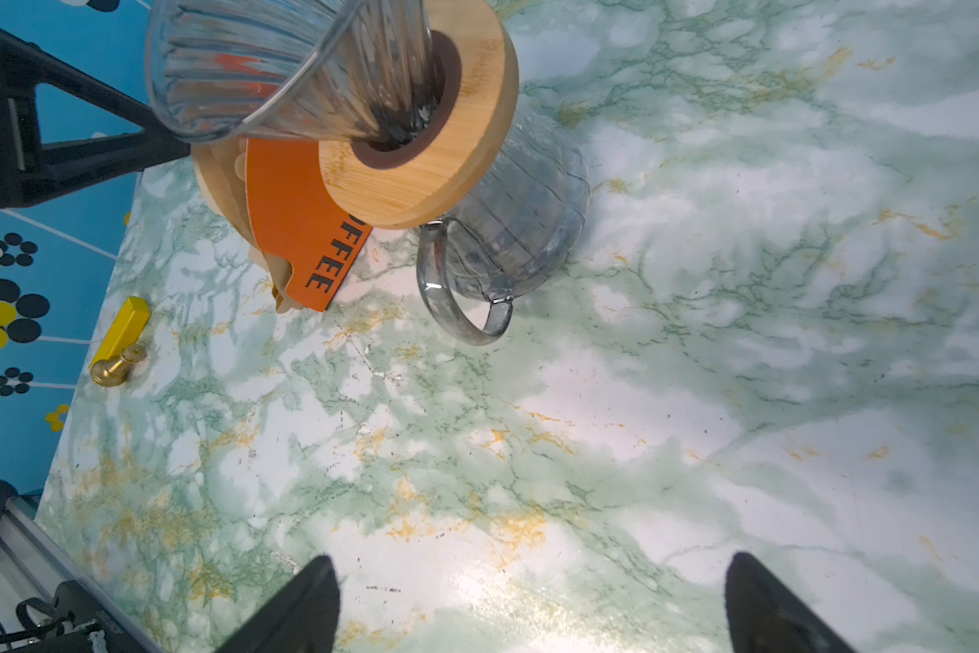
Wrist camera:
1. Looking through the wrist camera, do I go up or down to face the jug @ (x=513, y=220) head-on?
Up.
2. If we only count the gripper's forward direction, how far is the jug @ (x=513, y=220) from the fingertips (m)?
Approximately 0.148 m.
